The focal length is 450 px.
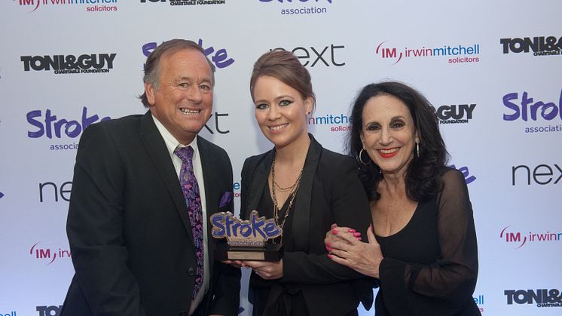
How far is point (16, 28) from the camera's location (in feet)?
11.4

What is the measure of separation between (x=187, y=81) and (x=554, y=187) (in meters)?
2.99

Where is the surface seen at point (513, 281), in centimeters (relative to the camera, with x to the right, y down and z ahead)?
(184, 98, 358)

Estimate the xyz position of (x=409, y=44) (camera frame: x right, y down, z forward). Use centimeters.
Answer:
(98, -87, 344)

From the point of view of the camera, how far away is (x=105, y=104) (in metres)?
3.48

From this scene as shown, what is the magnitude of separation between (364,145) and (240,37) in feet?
5.10

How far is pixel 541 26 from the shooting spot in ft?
11.4

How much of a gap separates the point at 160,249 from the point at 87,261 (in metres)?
0.30

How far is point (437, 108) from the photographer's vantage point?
3.49 m

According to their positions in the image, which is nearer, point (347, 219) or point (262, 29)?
point (347, 219)

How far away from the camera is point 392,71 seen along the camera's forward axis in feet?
11.3

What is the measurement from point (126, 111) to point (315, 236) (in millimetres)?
2084

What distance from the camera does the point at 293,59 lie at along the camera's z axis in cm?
218

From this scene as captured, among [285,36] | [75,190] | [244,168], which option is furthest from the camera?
[285,36]

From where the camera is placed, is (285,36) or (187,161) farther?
(285,36)

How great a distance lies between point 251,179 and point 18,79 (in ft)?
7.56

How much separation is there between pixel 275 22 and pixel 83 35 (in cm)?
147

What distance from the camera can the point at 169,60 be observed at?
7.00 feet

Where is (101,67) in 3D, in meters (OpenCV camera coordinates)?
(-1.38, -0.69, 3.46)

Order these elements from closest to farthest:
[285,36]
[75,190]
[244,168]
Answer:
[75,190]
[244,168]
[285,36]

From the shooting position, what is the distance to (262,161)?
2387 millimetres

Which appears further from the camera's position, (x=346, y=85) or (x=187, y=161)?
(x=346, y=85)

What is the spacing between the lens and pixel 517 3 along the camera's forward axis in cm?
346
